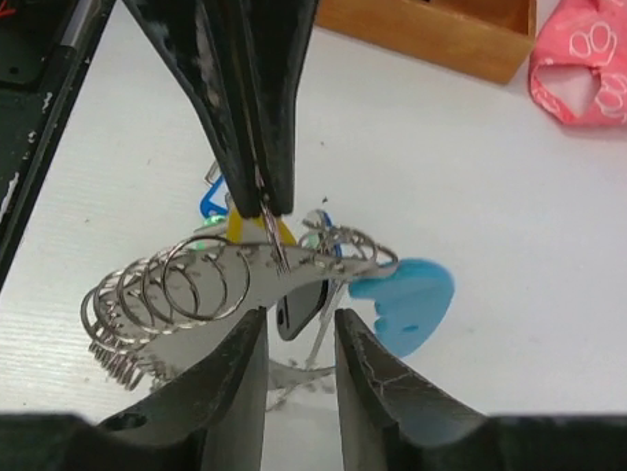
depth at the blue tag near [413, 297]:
177mm.
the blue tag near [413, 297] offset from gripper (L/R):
Right by 37mm.
